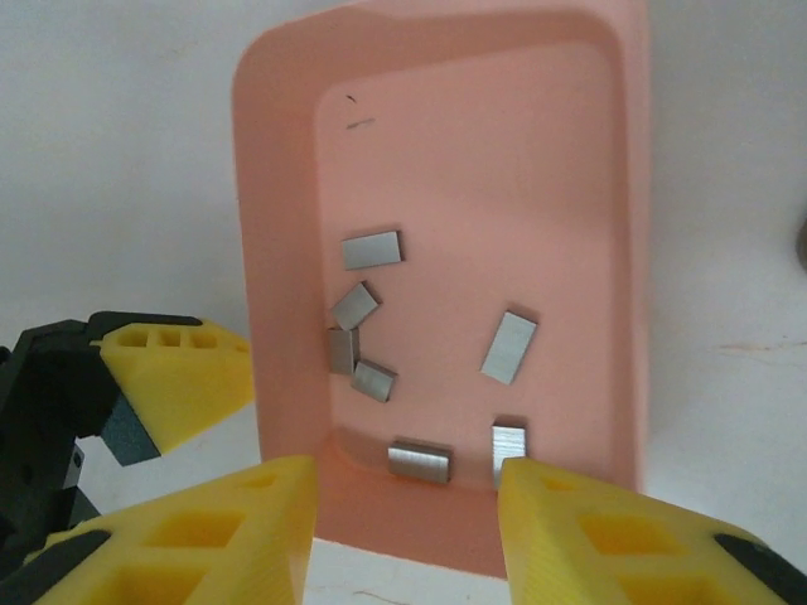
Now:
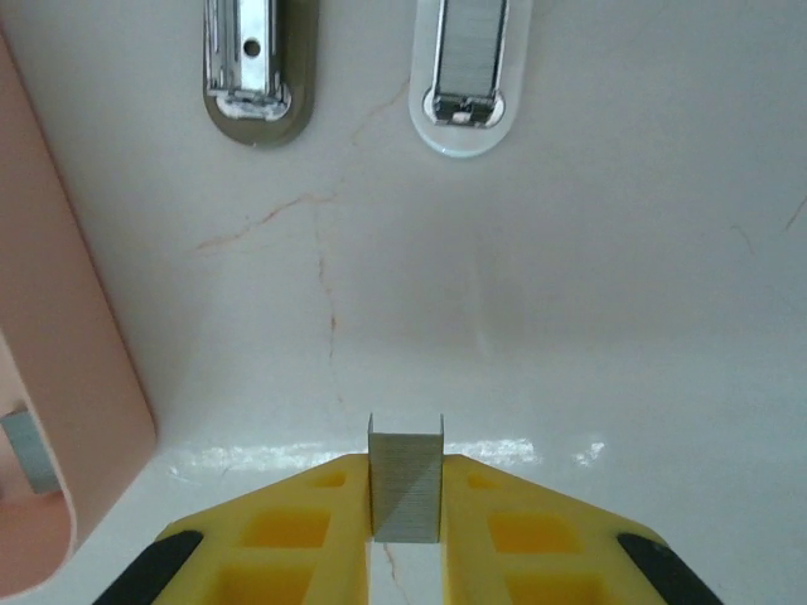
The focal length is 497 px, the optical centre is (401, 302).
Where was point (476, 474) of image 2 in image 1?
on the gripper
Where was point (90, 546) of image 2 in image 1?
hidden
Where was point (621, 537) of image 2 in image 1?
on the gripper
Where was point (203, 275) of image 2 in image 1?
[714, 369]
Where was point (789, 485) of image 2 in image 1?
out of view
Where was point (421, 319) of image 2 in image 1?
out of view
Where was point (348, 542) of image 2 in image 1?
on the gripper
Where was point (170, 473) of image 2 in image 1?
hidden
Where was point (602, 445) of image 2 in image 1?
out of view
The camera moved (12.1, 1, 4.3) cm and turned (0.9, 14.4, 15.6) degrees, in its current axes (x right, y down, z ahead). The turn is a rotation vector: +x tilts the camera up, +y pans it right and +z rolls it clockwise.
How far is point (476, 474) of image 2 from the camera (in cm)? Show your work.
Match in image 1: it moves with the camera, so can't triangulate
Depth: about 8.2 cm
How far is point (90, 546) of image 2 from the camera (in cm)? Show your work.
Match in image 1: hidden, so can't triangulate
Depth: about 16.4 cm
